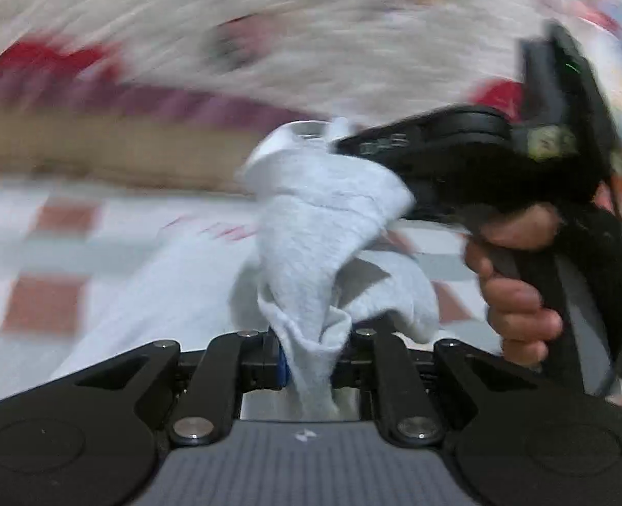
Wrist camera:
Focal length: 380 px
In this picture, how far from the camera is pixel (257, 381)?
9.8 cm, roughly.
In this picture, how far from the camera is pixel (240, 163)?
48.0 cm, roughly.
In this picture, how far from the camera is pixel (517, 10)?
43.9 cm, roughly.
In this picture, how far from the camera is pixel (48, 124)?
35.9 cm, roughly.
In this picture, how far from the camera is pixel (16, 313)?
23.0 cm, roughly.
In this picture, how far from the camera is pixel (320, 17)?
38.9 cm, roughly.
